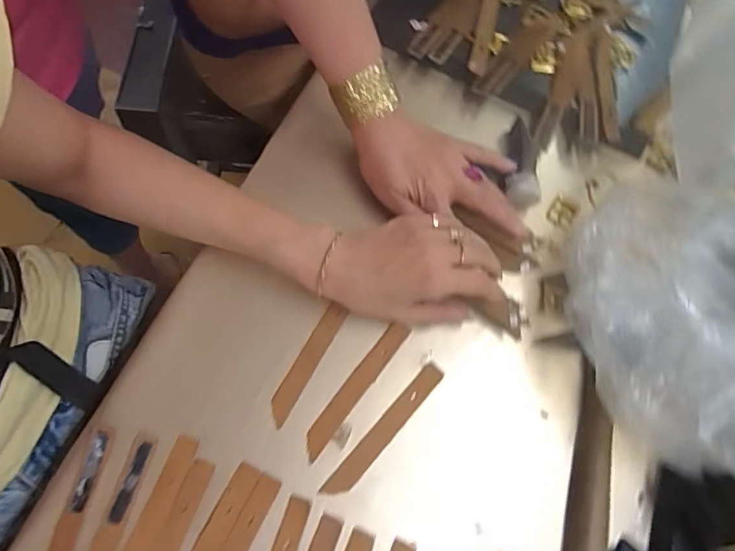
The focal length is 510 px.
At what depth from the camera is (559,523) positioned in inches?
15.32

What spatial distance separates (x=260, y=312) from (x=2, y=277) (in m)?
0.180

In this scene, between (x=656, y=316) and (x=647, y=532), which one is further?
(x=647, y=532)

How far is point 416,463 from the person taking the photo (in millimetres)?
393

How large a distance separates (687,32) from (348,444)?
417mm

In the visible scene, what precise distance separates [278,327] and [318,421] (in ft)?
0.257

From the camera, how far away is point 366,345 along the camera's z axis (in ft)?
1.362

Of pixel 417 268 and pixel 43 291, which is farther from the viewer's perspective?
pixel 43 291

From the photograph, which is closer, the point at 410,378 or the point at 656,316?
the point at 656,316

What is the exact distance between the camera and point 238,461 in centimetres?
37.7

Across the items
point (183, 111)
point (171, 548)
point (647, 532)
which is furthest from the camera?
point (183, 111)

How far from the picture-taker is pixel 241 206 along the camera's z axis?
379 mm

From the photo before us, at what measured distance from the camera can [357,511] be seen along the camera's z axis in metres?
0.375

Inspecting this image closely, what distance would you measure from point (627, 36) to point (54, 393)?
24.98 inches

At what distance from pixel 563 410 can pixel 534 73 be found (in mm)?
314

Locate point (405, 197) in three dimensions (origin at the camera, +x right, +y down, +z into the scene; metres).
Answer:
(0.031, -0.066, 0.427)

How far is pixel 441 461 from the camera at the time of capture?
0.395 m

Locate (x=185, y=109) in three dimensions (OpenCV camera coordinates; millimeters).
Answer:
(-258, -236, 707)

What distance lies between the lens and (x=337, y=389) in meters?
0.404

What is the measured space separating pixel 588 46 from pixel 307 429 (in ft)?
1.472

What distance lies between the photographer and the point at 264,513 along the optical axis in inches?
14.54

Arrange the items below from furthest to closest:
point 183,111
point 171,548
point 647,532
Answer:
1. point 183,111
2. point 647,532
3. point 171,548

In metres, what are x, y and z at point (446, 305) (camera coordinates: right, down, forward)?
(0.061, 0.023, 0.403)
